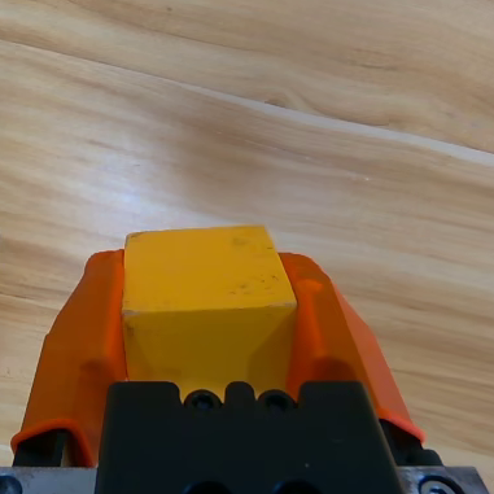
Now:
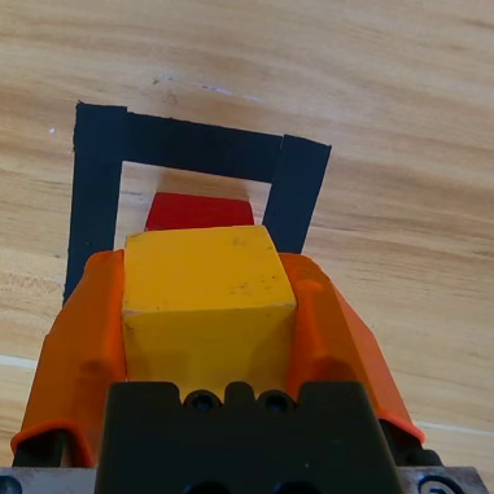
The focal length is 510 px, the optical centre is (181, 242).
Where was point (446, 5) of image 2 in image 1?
[68, 127]
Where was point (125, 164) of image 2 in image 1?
out of view
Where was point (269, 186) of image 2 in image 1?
out of view
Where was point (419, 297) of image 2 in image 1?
hidden
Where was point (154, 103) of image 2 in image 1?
out of view
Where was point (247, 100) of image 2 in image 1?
out of view
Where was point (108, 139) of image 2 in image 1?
out of view
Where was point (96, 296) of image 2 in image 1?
on the gripper
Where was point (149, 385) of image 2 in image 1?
on the gripper
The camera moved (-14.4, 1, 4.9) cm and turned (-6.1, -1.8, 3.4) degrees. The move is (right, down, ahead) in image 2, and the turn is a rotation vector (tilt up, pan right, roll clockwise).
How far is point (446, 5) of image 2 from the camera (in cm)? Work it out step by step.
Match in image 1: (68, 127)
Lens distortion: small
Without the rotation = (68, 127) rotated by (6.1, 1.8, -3.4) degrees = (73, 76)
Disparity in x = 73 − 446 = -373 px
Pixels from centre = 73 − 181 = -108 px
Depth = (focal length × move right − pixels from centre × move ahead) ÷ disparity = (510 × (-14.4) − (-108) × 4.9) ÷ (-373) = (-7344 − (-529.2)) ÷ (-373) = -6814.8 ÷ (-373) = 18.3 cm
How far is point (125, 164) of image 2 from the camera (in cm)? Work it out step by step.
Match in image 1: out of view, so can't triangulate
Estimated depth ≈ 21.0 cm
